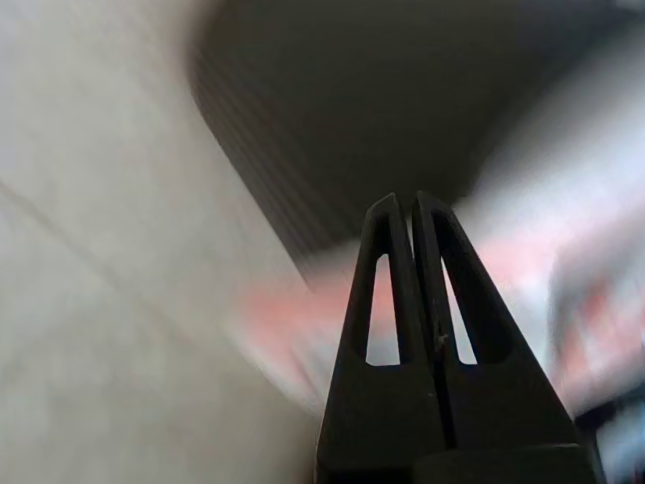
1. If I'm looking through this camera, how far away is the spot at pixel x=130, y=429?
22.2 in
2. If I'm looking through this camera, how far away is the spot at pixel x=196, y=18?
14.9 in
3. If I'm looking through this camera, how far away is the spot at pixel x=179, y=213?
17.8 in
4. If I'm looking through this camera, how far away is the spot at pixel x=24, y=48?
13.9 in
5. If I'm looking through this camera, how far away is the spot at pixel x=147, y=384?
21.2 in
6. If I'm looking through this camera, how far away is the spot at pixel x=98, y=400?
20.8 in
